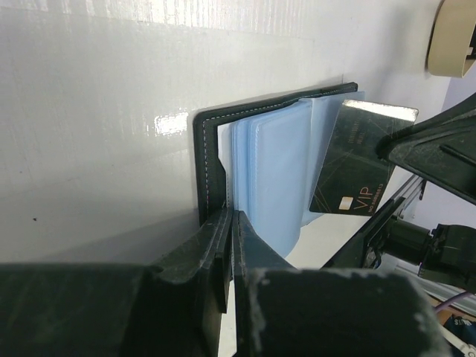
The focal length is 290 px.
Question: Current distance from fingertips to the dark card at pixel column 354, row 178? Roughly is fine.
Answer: 11 centimeters.

